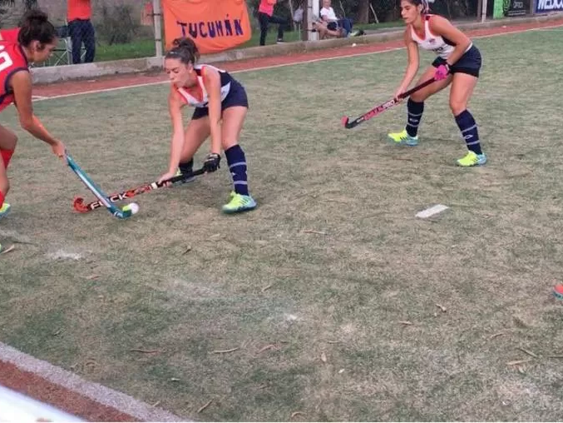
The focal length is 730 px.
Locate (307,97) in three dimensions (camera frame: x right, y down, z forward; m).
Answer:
(0.36, -1.61, 10.31)

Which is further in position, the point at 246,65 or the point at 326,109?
the point at 246,65

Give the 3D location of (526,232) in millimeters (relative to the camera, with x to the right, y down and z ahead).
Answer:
(1583, 137, 4702)

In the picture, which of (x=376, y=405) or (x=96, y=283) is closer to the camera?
(x=376, y=405)

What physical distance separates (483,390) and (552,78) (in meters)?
9.26

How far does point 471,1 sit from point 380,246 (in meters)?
23.4

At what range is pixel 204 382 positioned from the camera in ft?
10.1

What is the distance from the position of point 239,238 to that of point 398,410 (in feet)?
7.19

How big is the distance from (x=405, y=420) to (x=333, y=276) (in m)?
1.46

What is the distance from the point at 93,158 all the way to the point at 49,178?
0.74 meters

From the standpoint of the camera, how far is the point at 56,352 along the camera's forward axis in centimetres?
336

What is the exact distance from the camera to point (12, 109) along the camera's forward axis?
980 cm

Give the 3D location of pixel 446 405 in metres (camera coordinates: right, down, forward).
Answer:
(0.64, 0.75, 2.84)

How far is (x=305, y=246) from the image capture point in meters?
4.61

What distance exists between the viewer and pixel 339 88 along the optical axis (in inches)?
431

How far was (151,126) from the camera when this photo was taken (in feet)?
28.1

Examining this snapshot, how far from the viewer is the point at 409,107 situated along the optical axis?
7055 mm

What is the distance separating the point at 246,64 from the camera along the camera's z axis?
14.5 meters

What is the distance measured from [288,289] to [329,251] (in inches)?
24.5

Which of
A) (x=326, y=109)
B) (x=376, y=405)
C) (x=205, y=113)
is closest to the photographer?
(x=376, y=405)

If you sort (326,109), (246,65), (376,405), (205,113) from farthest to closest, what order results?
1. (246,65)
2. (326,109)
3. (205,113)
4. (376,405)

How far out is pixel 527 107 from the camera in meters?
8.87

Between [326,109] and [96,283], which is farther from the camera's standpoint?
[326,109]
